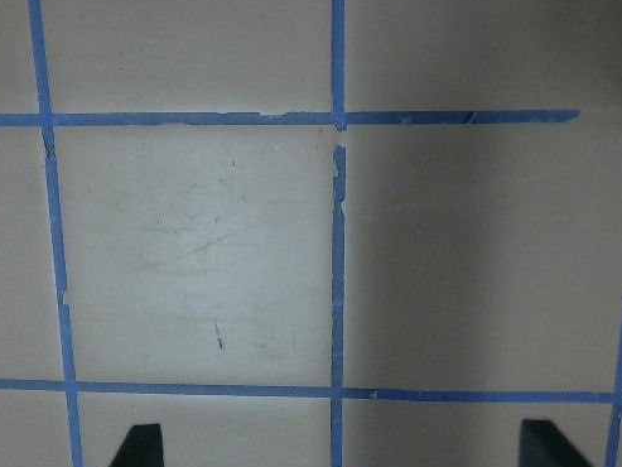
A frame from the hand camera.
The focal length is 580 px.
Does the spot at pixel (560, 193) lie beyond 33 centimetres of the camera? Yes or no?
yes
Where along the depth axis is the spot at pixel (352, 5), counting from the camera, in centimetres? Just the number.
44.0
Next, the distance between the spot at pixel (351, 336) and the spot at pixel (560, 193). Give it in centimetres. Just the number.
20.4
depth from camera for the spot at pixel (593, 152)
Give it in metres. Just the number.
0.459
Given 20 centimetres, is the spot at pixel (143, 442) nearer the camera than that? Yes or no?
yes
